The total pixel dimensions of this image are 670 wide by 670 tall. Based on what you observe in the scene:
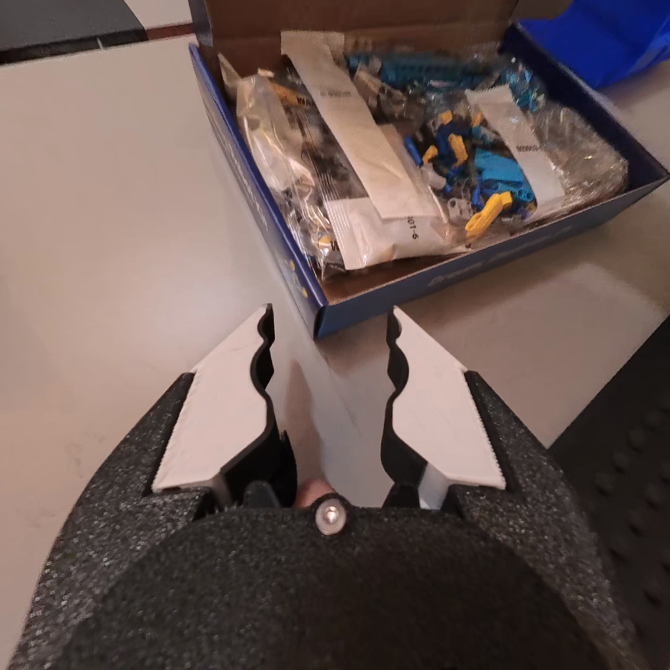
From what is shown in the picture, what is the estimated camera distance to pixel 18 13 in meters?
0.261

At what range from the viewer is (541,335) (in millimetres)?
228

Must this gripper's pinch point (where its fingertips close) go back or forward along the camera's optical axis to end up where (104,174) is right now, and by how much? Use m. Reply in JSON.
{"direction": "forward", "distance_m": 0.066}

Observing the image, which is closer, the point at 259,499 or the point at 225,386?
the point at 259,499

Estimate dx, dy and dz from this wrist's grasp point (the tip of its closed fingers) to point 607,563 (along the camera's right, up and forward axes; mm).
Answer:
(152, -142, 4)

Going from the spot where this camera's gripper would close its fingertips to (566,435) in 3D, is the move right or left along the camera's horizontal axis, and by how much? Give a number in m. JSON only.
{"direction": "right", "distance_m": 0.163}

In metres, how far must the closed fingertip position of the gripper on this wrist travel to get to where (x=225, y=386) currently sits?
0.081

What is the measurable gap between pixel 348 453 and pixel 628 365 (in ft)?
0.786

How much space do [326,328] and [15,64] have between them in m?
0.372

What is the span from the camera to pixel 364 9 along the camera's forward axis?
22.5 cm

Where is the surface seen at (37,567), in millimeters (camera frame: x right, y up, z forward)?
(-145, -113, 137)

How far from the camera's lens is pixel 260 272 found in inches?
8.29

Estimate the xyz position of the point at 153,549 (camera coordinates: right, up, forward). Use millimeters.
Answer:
(-33, -38, 50)

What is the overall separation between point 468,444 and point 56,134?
1.153 ft

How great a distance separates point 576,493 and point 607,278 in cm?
20.4

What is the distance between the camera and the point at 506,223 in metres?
0.211

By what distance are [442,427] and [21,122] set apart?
368 mm

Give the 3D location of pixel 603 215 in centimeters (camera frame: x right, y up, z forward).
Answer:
(24.1, 10.7, 25.2)

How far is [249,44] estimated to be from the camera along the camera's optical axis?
0.687 feet

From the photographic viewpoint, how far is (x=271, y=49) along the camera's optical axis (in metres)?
0.217

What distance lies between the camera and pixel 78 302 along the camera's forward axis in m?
0.183

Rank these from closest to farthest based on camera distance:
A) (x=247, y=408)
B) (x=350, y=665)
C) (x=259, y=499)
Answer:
1. (x=350, y=665)
2. (x=259, y=499)
3. (x=247, y=408)

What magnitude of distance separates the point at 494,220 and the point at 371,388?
157mm

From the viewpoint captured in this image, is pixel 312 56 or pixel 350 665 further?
pixel 312 56

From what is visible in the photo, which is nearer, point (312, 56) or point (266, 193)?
point (266, 193)

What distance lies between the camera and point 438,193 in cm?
20.3

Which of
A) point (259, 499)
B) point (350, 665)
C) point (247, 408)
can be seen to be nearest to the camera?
point (350, 665)
